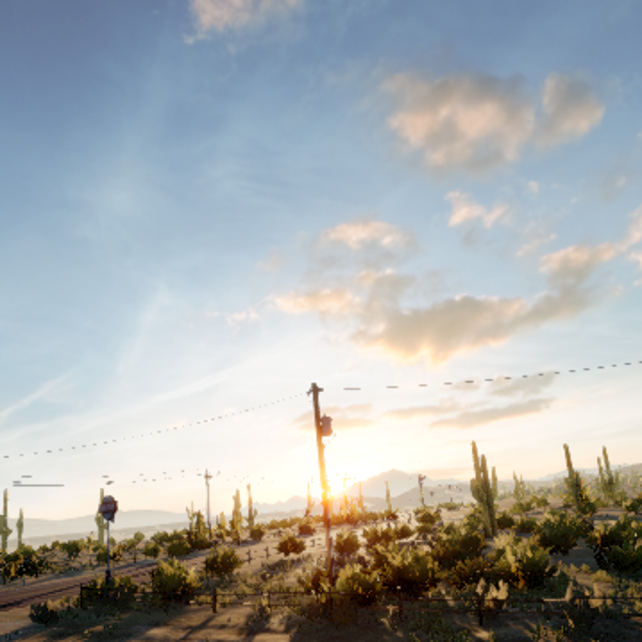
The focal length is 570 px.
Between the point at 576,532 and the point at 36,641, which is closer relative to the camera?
the point at 36,641

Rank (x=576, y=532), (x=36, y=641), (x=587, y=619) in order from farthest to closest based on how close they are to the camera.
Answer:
(x=576, y=532)
(x=36, y=641)
(x=587, y=619)

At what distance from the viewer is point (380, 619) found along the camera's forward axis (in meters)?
17.1

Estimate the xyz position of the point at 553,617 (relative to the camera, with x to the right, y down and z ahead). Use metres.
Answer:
(6.92, 9.11, 16.70)

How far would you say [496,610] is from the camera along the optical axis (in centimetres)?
1627

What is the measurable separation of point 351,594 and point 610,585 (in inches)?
415

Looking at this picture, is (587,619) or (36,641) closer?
(587,619)

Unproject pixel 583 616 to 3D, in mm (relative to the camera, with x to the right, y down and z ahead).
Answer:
(7282, 8428, 15597)

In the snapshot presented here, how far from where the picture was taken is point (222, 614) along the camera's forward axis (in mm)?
20257

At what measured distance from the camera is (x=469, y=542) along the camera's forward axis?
3411 centimetres

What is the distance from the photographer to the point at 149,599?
23.4m

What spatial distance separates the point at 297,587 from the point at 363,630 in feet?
24.2

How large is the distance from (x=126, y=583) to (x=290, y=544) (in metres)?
18.2

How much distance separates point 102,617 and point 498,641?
1494 cm

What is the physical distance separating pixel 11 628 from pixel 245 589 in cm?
937

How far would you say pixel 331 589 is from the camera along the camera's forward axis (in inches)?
765

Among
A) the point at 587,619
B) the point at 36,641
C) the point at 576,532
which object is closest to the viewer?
the point at 587,619

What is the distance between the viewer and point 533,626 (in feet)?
51.7

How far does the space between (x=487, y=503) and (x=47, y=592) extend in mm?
34710

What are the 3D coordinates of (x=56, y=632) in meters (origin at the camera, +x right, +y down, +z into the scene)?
(-9.21, 11.00, 18.22)

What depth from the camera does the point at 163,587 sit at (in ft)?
76.4

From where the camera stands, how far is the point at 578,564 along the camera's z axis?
91.8ft
